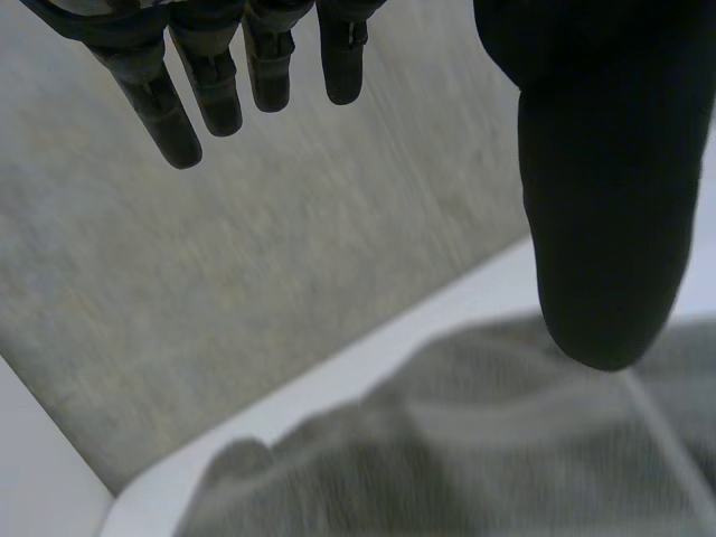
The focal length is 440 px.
If I drew a straight line from the wall located at <225, 270> to the surface at <309, 286>, how long would it be? No need to be exact. Spell it out.
Answer: Four inches.
Give an estimate of the distance between the surface at <188, 348> and the surface at <342, 206>. No need to be exact. Spell it out.
Answer: Eleven inches.
Is distance camera to the wall located at <225, 270> smaller than 10 inches?
Answer: No.
43 inches — is the surface at <342, 206> closer than that to the camera?
Answer: Yes.
So how far away from us is the surface at <188, 348> in this picture? No need to be exact. Spell it out.
Answer: Twenty-three inches.
